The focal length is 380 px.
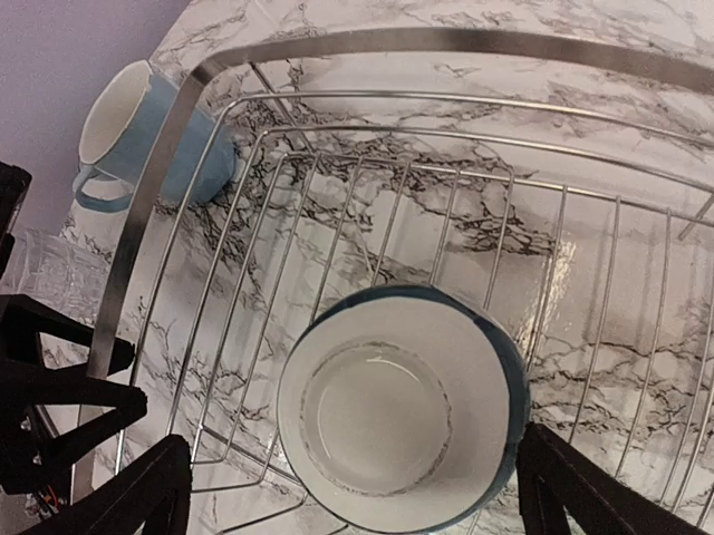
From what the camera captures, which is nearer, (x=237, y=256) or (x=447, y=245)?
(x=447, y=245)

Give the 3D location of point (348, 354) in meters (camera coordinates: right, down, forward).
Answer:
(0.000, 0.031, 0.130)

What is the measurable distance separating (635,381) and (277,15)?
439mm

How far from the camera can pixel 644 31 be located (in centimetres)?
18.9

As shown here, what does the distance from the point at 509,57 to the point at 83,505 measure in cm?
31.2

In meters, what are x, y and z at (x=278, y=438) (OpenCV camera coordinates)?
(-0.046, 0.114, 0.233)

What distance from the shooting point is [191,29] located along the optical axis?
1.358 feet

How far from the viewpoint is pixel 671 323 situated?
0.512 ft

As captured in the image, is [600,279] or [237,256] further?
[237,256]

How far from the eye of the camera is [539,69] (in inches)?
8.61

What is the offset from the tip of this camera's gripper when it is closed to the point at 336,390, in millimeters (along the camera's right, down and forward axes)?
(-5, -8, 37)

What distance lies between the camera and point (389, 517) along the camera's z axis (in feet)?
0.385

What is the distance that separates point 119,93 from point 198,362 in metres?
0.213

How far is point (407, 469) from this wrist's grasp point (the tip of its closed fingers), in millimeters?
32

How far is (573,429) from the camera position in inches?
6.50

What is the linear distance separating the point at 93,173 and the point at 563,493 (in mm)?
312

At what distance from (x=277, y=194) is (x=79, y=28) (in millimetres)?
455

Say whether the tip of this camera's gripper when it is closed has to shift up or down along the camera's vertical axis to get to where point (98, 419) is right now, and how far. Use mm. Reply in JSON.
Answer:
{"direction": "down", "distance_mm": 21}

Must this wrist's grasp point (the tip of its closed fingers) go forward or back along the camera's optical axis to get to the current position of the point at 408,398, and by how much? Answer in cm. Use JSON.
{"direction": "forward", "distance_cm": 2.7}

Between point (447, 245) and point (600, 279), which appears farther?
point (447, 245)

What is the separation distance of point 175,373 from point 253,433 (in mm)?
89

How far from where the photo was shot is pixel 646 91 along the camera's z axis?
184 mm

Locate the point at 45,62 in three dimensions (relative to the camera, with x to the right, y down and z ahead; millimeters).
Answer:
(-422, -281, 367)

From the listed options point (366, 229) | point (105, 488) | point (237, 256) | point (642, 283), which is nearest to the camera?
point (105, 488)

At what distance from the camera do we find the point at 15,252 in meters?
0.250

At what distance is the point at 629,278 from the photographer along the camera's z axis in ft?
0.564

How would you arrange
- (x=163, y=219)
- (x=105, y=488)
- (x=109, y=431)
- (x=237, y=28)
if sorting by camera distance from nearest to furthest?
(x=105, y=488) < (x=109, y=431) < (x=163, y=219) < (x=237, y=28)
